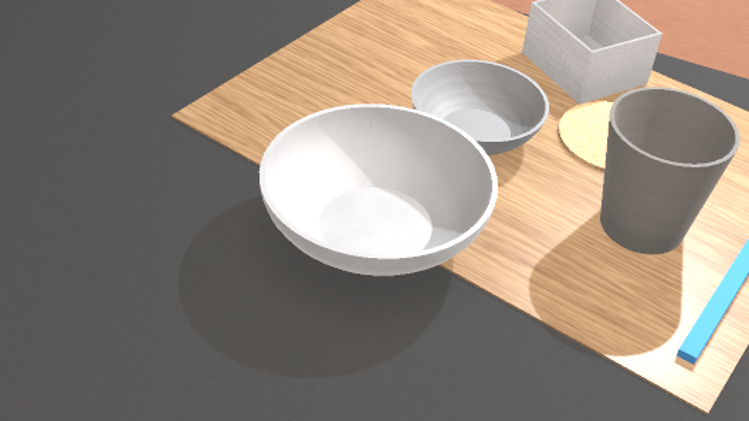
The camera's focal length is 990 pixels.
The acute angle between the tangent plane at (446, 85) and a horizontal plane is 56 deg.
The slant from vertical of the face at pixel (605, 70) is 0 deg.
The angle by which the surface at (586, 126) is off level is 0 deg.
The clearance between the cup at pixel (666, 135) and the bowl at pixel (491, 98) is 6.4 centimeters.
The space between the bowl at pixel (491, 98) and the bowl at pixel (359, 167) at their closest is 1.3 centimeters.
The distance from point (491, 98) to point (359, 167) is 15.0 centimeters.
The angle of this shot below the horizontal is 42 deg.
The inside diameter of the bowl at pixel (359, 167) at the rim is 15.3 centimeters.
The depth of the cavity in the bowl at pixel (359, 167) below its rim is 4.6 centimeters.
